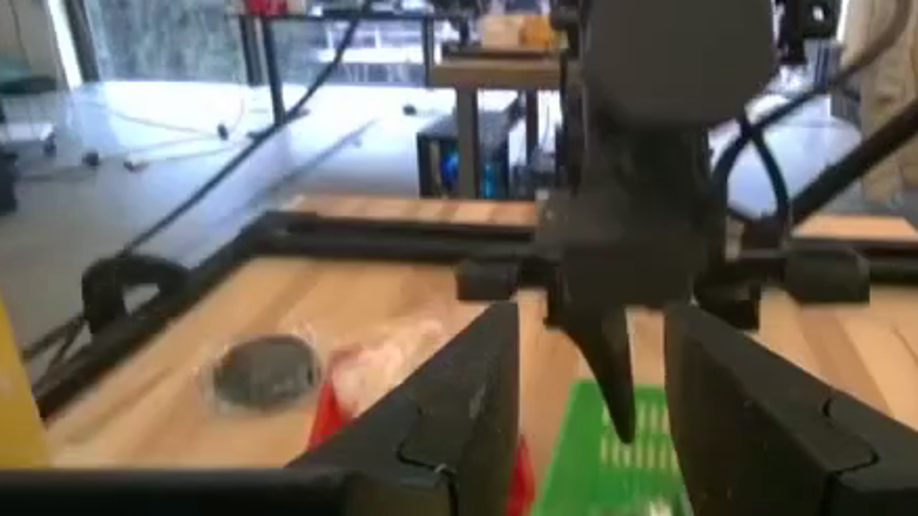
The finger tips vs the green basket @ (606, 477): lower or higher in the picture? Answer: higher
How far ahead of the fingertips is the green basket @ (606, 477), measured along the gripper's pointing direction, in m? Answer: about 0.234m
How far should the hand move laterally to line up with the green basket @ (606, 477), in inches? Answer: right: 1.2in
